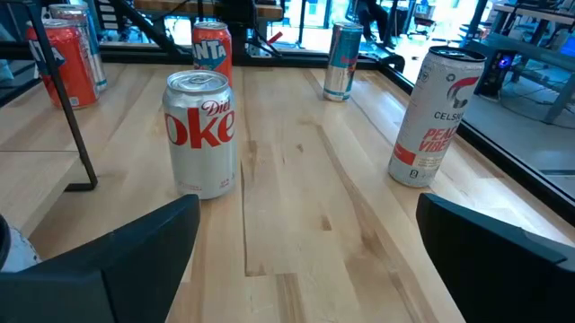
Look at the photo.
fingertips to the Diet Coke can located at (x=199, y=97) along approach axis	160mm.
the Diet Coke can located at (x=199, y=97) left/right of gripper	Left.
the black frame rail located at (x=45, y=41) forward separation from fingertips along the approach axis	168mm.
